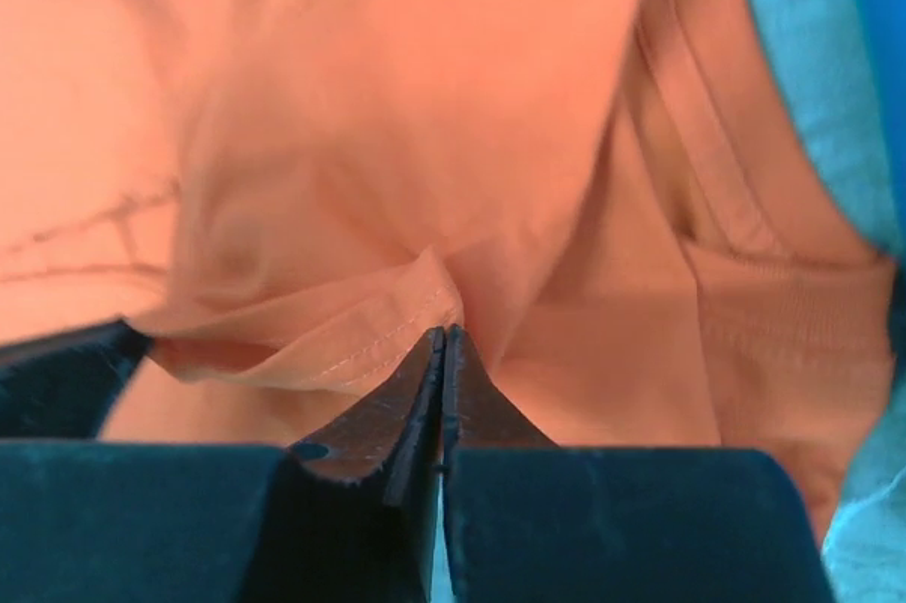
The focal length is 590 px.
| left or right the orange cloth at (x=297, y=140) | Left |
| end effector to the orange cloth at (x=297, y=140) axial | 78 millimeters |
